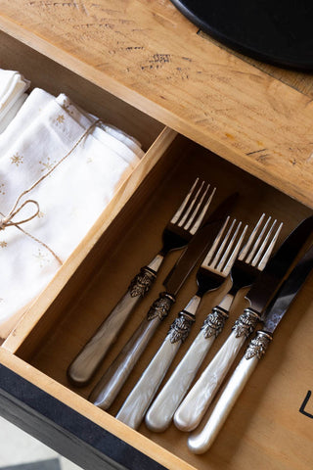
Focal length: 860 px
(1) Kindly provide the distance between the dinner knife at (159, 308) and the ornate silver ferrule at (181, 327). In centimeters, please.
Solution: 2.4 cm.
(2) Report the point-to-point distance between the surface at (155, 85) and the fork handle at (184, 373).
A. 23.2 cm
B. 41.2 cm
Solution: A.
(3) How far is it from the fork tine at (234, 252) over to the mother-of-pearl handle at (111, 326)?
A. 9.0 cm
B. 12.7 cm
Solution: B.
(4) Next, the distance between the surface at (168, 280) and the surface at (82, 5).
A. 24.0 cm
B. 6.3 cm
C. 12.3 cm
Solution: A.
